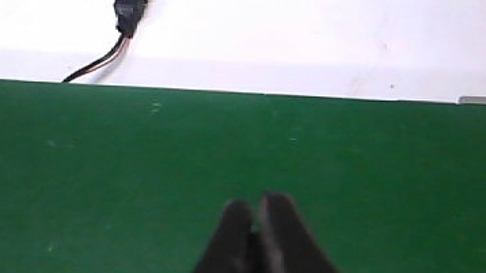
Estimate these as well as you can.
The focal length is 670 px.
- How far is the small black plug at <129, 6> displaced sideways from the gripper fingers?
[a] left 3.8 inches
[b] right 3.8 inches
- a
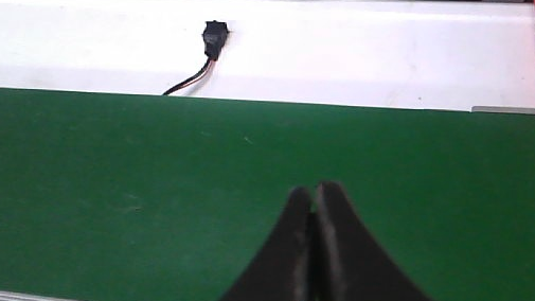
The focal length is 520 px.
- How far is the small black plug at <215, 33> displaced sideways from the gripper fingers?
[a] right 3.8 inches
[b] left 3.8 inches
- b
